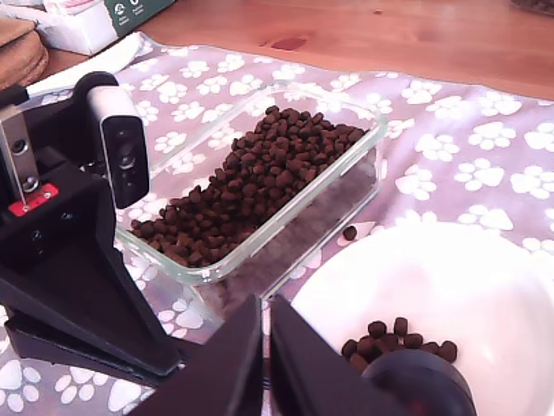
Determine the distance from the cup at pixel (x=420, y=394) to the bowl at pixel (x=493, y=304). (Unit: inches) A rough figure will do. 3 inches
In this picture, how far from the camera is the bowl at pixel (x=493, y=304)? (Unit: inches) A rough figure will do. 11 inches
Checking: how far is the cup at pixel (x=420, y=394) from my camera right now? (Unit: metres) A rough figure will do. 0.22 metres
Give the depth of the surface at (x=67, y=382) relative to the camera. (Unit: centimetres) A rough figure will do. 38 centimetres
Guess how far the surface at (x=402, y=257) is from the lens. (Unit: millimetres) 308 millimetres
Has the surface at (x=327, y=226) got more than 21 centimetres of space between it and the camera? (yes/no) yes
